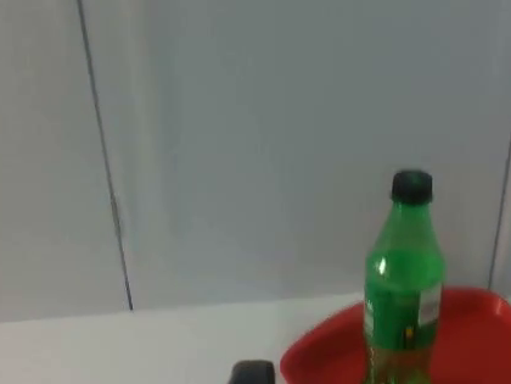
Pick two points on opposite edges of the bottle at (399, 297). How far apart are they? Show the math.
Actual size ≈ 5.7 cm
Edges: (365, 295), (440, 301)
Size in pixels = √((440 − 365)² + (301 − 295)²) = 75 px
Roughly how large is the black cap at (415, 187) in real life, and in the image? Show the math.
Actual size ≈ 2.7 cm
Edges: (392, 187), (431, 187)
Size in pixels = 431 − 392 = 39 px
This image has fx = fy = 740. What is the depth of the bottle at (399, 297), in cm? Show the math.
Distance from the camera = focal length × actual size / size in pixels = 740 × 5.7 / 75 = 56.2 cm
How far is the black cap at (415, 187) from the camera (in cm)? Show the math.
Distance from the camera = focal length × actual size / size in pixels = 740 × 2.7 / 39 = 51.2 cm
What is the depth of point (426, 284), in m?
0.559
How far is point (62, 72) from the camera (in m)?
0.639
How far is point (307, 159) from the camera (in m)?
0.706
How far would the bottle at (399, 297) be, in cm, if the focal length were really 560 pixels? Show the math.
Distance from the camera = focal length × actual size / size in pixels = 560 × 5.7 / 75 = 42.6 cm
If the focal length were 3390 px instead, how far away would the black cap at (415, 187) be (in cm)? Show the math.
Distance from the camera = focal length × actual size / size in pixels = 3390 × 2.7 / 39 = 234.7 cm
